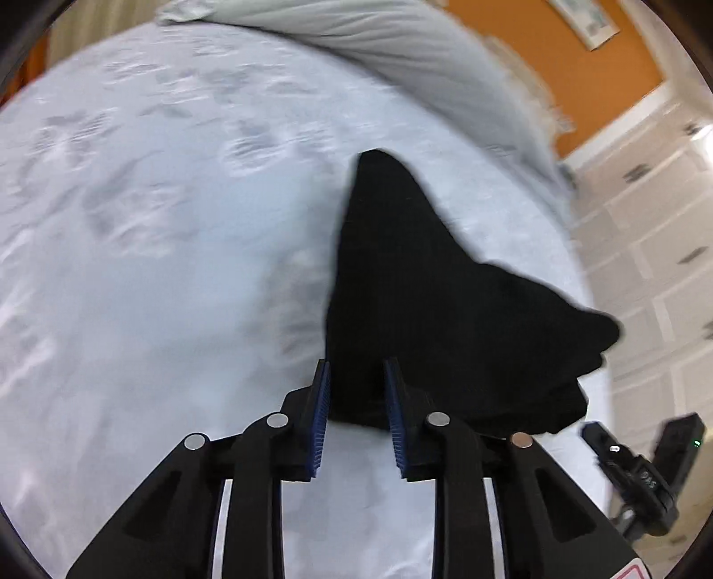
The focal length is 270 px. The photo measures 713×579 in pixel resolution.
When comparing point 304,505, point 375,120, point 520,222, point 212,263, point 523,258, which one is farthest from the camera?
point 520,222

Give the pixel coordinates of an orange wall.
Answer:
[557, 54]

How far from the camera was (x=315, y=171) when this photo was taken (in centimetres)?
25.4

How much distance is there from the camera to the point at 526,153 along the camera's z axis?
74.5 cm

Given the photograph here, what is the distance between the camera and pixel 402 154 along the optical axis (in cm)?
37.4

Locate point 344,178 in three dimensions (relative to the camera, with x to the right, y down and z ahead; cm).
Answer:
(-1.5, -12.9, 27.4)

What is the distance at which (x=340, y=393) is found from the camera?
0.15 meters

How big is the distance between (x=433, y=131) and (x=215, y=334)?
0.61m

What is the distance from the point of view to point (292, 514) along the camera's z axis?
12.5cm

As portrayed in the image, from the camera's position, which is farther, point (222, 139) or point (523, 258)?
point (523, 258)

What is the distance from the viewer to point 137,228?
0.459 ft

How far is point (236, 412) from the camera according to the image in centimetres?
13.8

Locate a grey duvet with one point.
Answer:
(379,49)

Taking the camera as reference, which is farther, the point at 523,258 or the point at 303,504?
the point at 523,258

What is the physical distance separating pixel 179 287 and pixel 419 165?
0.37m

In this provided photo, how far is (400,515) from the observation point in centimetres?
15.6

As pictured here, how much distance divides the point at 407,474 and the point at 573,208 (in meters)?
2.32

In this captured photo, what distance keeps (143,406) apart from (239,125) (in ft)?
0.88

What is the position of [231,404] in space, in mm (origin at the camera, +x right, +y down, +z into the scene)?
(-73, 60, 138)

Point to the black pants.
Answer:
[418, 293]

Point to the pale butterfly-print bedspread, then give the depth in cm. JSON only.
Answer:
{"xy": [155, 267], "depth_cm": 14.1}
